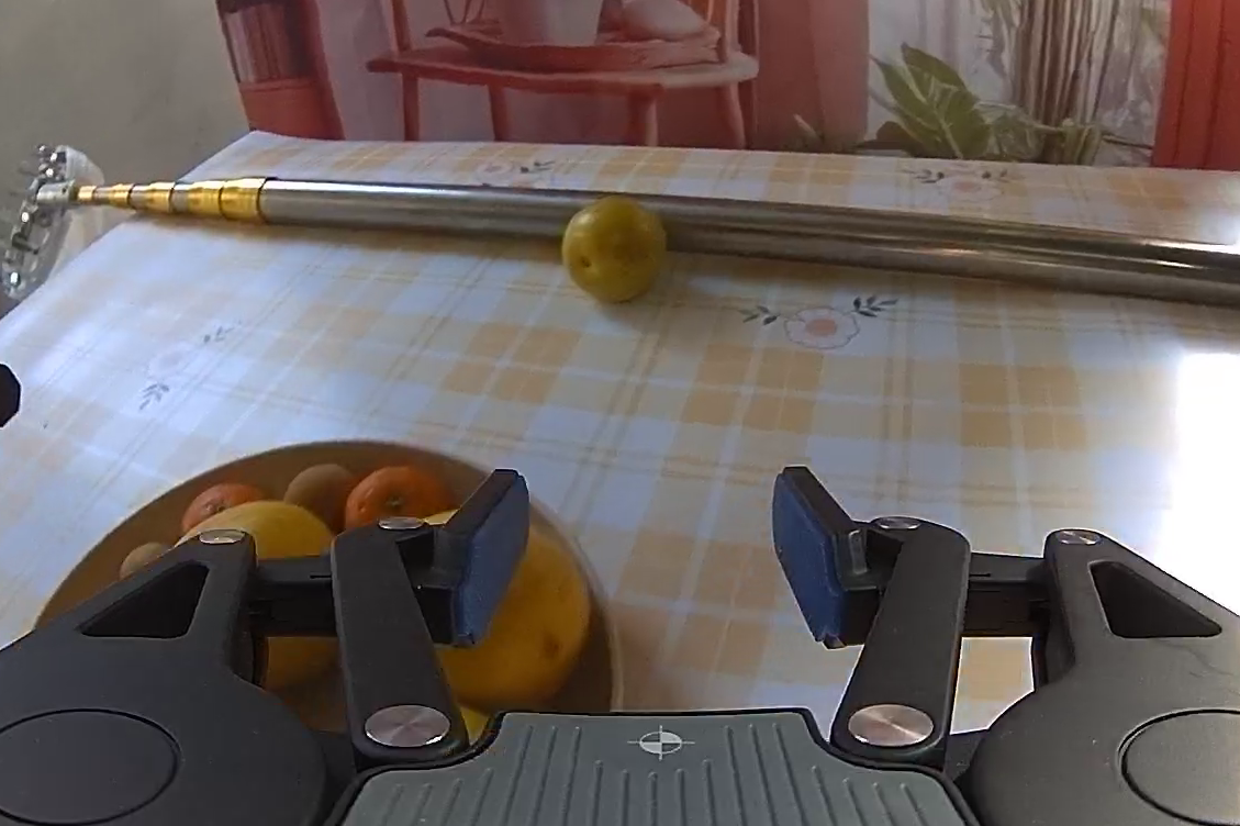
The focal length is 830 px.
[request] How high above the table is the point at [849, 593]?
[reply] about 127 millimeters
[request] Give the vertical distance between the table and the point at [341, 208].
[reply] about 17 millimeters
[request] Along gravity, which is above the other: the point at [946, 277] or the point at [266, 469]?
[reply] the point at [266, 469]
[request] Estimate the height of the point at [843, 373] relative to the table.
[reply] about 0 millimeters
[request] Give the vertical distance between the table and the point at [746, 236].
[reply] about 18 millimeters
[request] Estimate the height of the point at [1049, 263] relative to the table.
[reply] about 17 millimeters
